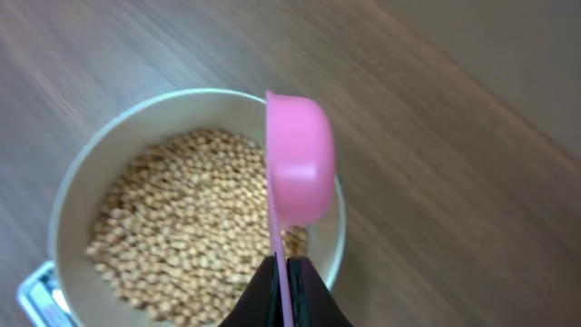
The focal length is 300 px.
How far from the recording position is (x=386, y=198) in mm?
294

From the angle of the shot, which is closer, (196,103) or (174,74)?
(196,103)

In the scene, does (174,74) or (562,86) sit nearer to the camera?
(174,74)

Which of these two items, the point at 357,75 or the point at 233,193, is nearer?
the point at 233,193

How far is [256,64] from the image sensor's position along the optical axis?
334mm

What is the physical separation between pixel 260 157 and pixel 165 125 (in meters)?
0.07

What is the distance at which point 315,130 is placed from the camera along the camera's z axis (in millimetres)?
123

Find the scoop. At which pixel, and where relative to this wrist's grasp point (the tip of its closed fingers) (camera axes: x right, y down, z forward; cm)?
[300, 158], offset (0.5, -3.7, 2.5)

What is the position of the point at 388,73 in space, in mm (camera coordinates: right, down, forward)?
(120, -106, 347)

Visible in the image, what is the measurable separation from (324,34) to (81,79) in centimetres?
27.5

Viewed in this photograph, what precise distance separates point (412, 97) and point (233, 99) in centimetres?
22.9

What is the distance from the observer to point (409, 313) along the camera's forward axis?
0.26 meters

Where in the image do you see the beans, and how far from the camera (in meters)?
(182, 228), 0.215 meters

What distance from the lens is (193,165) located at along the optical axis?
22.8cm

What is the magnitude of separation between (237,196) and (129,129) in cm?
9.0

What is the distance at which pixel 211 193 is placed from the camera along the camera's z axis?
0.752 ft

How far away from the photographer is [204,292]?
0.20m

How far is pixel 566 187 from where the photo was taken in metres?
0.32

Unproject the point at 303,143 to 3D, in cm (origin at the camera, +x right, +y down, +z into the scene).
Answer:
(0.7, -0.8, 12.1)
